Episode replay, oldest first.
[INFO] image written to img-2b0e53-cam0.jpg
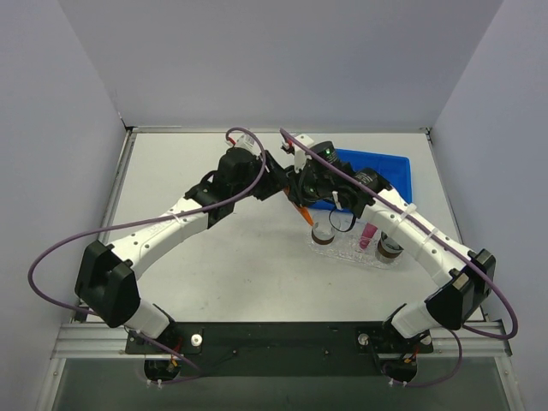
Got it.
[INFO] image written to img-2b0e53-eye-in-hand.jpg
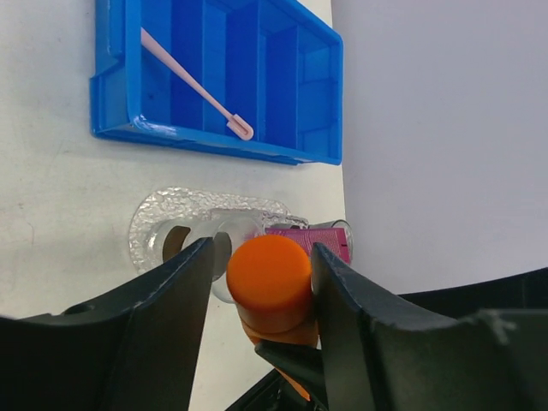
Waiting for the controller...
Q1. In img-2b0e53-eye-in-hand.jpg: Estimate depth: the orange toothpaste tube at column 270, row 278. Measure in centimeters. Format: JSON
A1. {"result_cm": 10.8}

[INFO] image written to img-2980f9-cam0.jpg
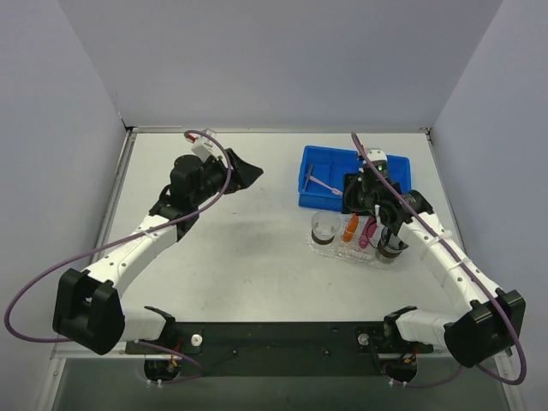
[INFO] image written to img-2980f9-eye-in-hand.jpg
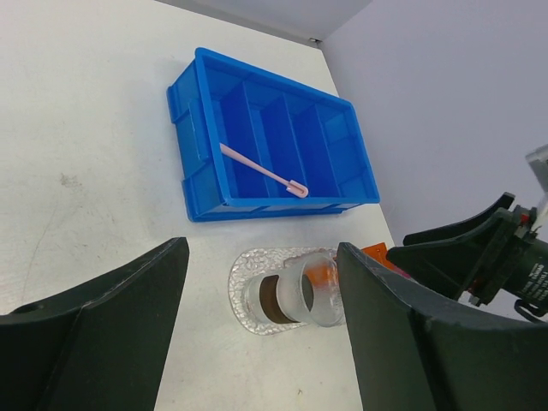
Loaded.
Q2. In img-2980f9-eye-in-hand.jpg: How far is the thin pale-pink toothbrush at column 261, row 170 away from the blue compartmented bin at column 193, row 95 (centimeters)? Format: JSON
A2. {"result_cm": 12.5}

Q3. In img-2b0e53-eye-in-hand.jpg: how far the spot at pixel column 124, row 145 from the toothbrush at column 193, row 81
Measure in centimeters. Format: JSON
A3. {"result_cm": 9.5}

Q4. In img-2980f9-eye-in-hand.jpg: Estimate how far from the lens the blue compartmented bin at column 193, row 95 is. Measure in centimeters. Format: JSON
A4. {"result_cm": 40.3}

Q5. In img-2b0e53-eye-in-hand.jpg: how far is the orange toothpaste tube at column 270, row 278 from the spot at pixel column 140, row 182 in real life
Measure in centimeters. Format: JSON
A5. {"result_cm": 28.7}

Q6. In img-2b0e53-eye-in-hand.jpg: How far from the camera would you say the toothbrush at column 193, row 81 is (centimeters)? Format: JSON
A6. {"result_cm": 33.1}

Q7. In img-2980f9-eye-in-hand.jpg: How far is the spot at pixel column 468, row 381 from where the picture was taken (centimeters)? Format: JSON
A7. {"result_cm": 5.5}

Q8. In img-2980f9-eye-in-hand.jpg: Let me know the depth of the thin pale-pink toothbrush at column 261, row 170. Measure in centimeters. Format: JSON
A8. {"result_cm": 44.3}

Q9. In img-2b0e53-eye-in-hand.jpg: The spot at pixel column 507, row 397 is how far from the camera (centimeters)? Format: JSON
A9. {"result_cm": 2.9}

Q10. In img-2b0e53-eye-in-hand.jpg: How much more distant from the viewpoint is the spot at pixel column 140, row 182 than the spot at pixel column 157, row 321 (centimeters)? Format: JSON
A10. {"result_cm": 27.5}

